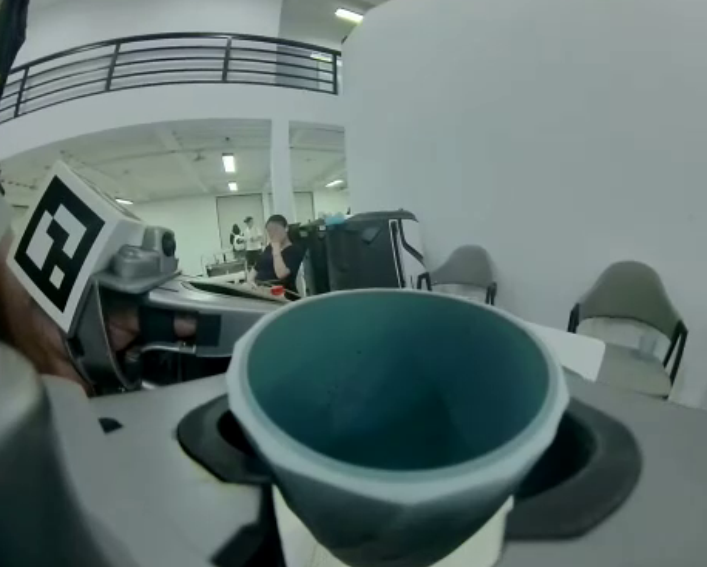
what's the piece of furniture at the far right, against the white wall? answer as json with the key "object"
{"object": "chair"}
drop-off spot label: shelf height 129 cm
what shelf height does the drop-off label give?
129 cm
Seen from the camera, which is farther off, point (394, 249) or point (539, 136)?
Given point (394, 249) and point (539, 136), the farther one from the lens is point (394, 249).
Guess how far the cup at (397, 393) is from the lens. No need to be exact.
From where the picture was taken, the cup at (397, 393) is about 0.1 m away.
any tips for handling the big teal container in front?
grip it gently around the outside and keep it upright.
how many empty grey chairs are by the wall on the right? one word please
two
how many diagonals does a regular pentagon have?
five diagonals
